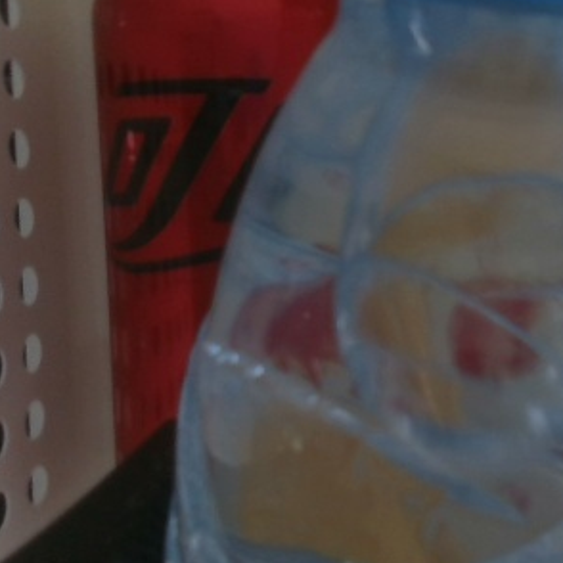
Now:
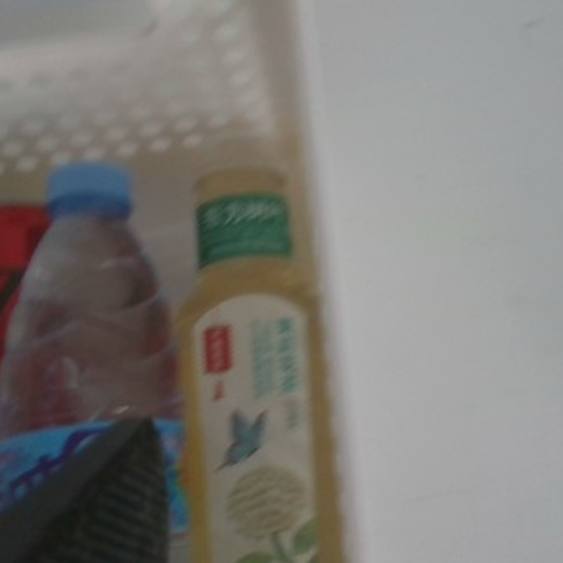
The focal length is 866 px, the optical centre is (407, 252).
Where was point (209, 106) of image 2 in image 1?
out of view
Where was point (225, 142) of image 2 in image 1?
out of view
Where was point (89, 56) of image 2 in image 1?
out of view
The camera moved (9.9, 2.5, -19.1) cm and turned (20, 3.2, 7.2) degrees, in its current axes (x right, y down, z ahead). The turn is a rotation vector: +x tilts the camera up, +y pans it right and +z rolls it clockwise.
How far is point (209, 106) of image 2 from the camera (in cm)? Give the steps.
In image 1: out of view, so can't triangulate
Depth by eye ≈ 38.2 cm
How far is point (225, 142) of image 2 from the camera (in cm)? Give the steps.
In image 1: out of view, so can't triangulate
Depth by eye ≈ 41.2 cm
